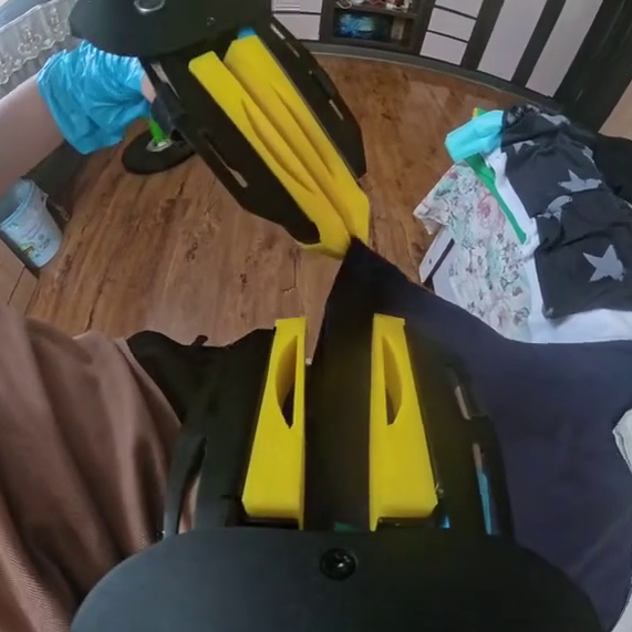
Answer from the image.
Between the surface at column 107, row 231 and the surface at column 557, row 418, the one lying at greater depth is the surface at column 107, row 231.
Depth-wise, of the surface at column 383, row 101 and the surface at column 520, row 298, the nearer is the surface at column 520, row 298.
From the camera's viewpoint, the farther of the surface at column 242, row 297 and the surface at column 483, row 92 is the surface at column 483, row 92.
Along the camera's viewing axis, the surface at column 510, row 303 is 0.7 metres out.
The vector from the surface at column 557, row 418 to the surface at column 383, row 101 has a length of 2.9 metres.
